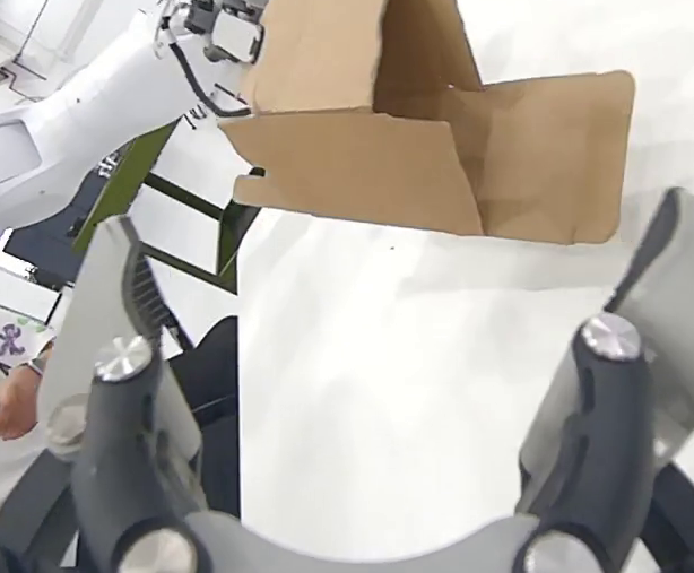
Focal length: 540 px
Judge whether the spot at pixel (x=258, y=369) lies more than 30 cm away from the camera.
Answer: Yep.
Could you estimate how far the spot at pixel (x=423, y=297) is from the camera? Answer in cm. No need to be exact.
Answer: 40
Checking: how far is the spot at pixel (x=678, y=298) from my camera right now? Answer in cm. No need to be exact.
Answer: 8
